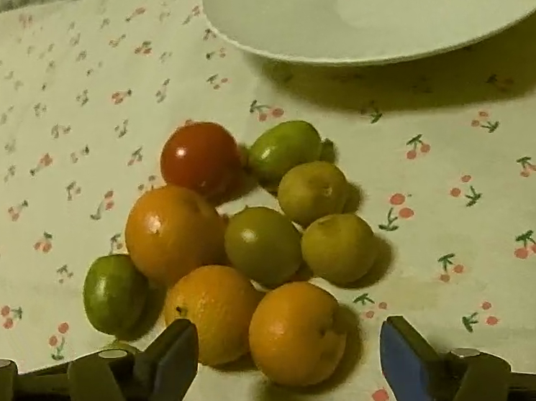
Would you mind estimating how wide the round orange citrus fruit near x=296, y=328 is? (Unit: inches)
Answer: 1.3 in
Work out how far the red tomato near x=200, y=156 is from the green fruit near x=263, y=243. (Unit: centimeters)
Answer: 5.4 cm
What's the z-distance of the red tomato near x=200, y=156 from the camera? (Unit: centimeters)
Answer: 23.3 cm
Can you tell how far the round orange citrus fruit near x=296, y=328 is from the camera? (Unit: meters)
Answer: 0.169 m
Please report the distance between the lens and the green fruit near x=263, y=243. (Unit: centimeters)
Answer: 20.4 cm
